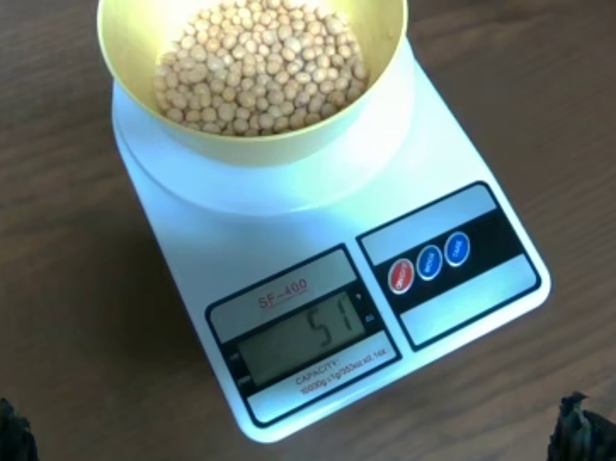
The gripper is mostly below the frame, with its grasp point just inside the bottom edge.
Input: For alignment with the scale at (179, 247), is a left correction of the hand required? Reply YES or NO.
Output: YES
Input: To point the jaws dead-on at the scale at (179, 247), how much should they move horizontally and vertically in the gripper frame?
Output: The in-plane displacement from the gripper axis to the scale at (179, 247) amounts to 5.0 cm left and 3.4 cm down.
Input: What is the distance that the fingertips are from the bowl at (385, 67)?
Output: That's about 15.6 cm.
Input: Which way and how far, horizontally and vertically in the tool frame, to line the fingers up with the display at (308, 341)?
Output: Move the gripper 0.6 cm right and 6.5 cm down.
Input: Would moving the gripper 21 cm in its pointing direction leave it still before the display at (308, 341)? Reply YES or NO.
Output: NO
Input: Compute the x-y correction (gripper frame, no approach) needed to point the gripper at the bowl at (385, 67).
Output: Aligning the claw with the bowl at (385, 67) in the gripper's frame takes 3.4 cm right and 4.2 cm up.
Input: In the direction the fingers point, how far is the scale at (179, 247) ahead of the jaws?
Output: 14.6 cm more.
